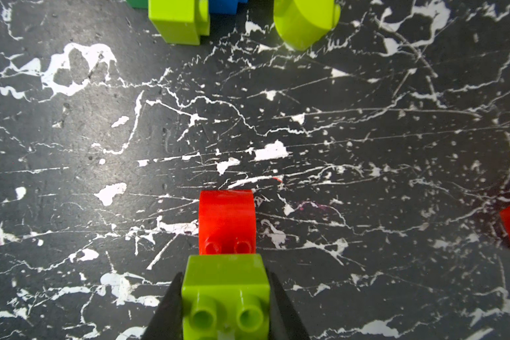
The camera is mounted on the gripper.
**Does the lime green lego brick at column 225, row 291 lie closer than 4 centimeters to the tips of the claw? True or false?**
True

